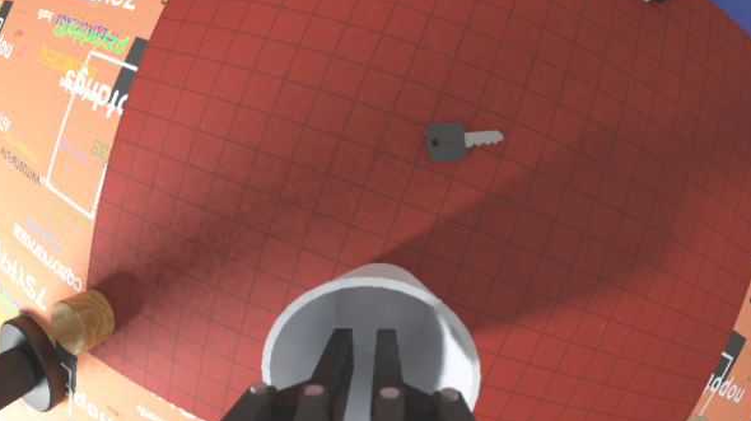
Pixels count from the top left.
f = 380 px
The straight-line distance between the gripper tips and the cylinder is 20 cm.
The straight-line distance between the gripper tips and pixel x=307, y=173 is 11 cm.
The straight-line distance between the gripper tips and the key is 12 cm.
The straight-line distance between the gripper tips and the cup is 7 cm.
